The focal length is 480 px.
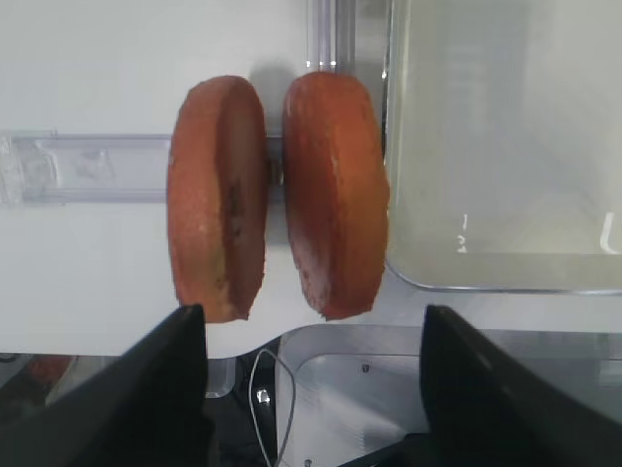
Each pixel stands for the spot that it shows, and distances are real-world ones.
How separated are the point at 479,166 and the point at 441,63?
0.053 meters

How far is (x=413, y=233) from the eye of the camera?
0.249m

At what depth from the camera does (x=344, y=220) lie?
0.487 feet

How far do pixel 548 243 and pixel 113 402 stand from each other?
0.230 m

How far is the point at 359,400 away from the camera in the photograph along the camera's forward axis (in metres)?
0.561

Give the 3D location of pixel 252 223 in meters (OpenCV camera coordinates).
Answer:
(-0.023, -0.004, 0.189)

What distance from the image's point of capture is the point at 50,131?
0.793 ft

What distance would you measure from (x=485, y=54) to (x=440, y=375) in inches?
6.58

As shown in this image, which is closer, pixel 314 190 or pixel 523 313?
pixel 314 190

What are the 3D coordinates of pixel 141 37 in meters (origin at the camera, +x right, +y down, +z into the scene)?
(-0.080, -0.092, 0.224)

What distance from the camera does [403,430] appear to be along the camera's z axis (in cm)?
57.1

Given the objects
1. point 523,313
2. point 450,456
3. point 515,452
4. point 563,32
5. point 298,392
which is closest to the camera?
point 515,452

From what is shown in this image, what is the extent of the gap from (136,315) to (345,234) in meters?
0.173

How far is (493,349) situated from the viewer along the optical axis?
9.5cm

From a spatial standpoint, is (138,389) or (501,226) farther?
(501,226)

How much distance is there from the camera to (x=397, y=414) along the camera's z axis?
56.3cm

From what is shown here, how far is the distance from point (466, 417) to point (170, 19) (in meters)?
0.207

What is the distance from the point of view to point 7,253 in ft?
0.877

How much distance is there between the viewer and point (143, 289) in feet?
0.885

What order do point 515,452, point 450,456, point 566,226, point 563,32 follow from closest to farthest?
point 515,452 → point 450,456 → point 563,32 → point 566,226

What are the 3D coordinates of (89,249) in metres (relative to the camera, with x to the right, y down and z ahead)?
(-0.120, 0.009, 0.263)

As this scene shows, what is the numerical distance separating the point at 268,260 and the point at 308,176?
96 millimetres

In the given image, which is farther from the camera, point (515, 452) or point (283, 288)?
point (283, 288)
